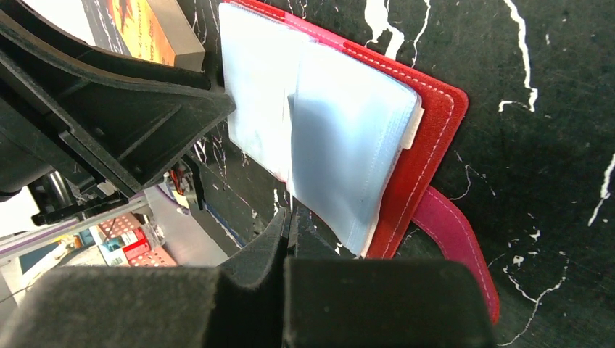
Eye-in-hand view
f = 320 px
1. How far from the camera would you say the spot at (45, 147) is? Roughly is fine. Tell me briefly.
The depth is 154 mm.
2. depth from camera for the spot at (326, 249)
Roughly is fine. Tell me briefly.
Somewhere near 94 mm.
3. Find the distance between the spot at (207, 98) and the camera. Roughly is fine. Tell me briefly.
I'd say 195 mm.
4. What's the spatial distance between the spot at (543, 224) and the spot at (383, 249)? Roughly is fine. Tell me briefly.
My estimate is 74 mm.
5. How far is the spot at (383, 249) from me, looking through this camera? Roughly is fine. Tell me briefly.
Looks like 163 mm.
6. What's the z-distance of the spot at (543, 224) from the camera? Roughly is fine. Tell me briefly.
Approximately 105 mm.
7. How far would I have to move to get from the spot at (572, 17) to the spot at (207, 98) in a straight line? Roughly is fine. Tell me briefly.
Straight line: 174 mm.
